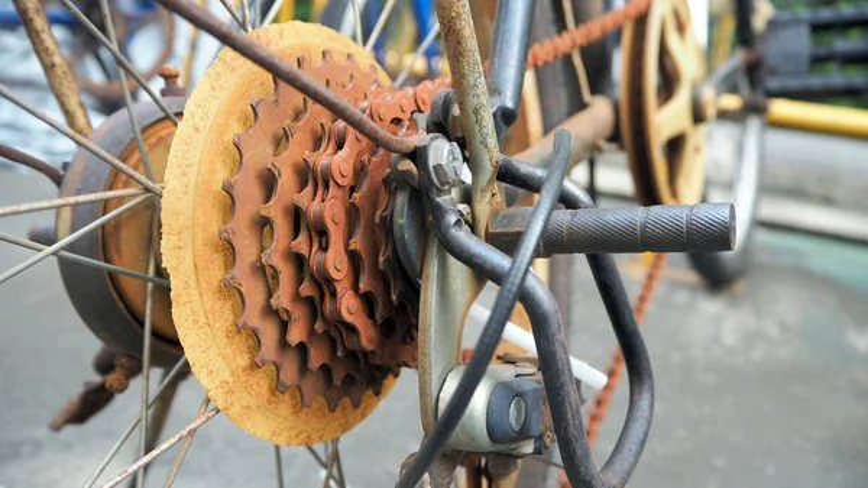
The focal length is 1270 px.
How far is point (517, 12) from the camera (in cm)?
50.8
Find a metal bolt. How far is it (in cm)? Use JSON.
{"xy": [446, 164], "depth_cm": 42.7}
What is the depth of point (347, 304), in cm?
44.4
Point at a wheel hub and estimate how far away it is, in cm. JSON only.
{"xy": [119, 236], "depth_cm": 48.5}
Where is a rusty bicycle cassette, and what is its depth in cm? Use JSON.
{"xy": [290, 239], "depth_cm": 44.4}
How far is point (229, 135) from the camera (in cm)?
44.3
